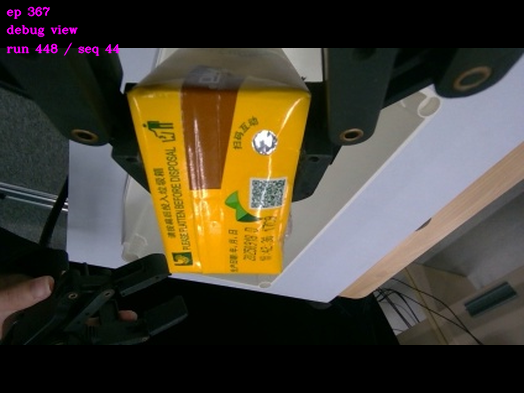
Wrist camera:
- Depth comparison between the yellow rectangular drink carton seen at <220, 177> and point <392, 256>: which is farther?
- Point <392, 256>.
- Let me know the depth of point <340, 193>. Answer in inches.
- 11.0 inches.
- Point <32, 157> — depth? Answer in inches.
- 40.2 inches.
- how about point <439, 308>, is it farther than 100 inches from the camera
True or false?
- False.
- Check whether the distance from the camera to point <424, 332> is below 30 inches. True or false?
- False.
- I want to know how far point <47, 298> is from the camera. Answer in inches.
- 7.6 inches.
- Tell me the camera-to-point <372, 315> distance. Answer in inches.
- 52.6 inches.
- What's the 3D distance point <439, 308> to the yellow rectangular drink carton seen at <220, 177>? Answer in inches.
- 65.7 inches.
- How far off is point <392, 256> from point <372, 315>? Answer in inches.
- 39.5 inches.
